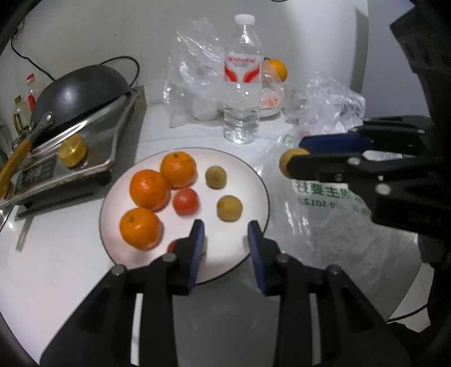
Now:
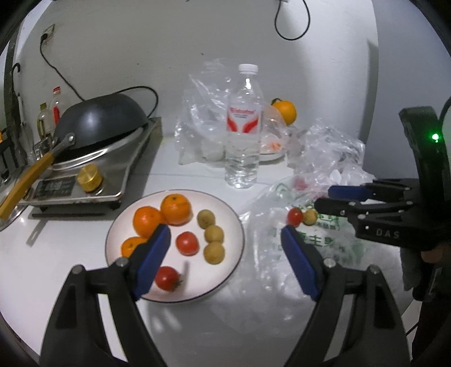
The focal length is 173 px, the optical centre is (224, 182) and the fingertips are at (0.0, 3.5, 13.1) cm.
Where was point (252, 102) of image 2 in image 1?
[252, 51]
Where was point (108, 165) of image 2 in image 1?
[92, 134]
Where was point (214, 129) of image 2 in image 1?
[208, 83]
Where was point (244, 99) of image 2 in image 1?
[242, 49]
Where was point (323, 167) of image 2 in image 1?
[327, 119]
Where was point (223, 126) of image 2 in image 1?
[219, 79]
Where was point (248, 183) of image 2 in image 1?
[250, 138]
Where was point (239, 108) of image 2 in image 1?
[238, 57]
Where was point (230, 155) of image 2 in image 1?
[230, 108]
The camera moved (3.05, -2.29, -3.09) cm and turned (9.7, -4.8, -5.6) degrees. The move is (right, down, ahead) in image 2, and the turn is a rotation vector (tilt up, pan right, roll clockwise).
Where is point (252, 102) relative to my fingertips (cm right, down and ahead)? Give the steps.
In image 1: (252, 51)
Lens distortion: too large to triangulate
Estimated depth ≈ 25.2 cm
Right of the camera ≈ 4.5 cm
Down from the camera ≈ -12.7 cm
Offset = (right, down, depth) - fingertips = (4.5, -12.7, 25.2) - (0.0, 3.5, 13.1) = (4.5, -16.2, 12.1) cm
Between the fingers? no
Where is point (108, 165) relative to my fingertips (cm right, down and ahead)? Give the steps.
In image 1: (92, 134)
Lens distortion: too large to triangulate
Estimated depth ≈ 24.2 cm
Right of the camera ≈ -19.5 cm
Down from the camera ≈ -2.9 cm
Offset = (right, down, depth) - fingertips = (-19.5, -2.9, 24.2) - (0.0, 3.5, 13.1) = (-19.5, -6.4, 11.1) cm
Between the fingers? no
